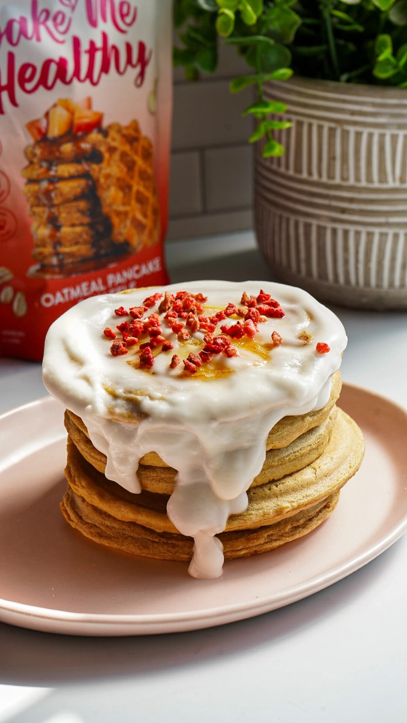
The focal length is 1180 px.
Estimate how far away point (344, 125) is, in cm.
57.4
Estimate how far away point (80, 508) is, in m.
0.449
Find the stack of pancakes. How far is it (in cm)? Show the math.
Location: (271, 493)
Endpoints: (63, 513), (358, 465)
Span in the image = √((358 − 63)² + (513 − 465)²) = 299 px
Real span ≈ 11.0 cm
Distance = focal length × real span ÷ span in the image = 1180 × 11.0 ÷ 299 = 43.4 cm
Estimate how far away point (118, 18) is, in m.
0.558
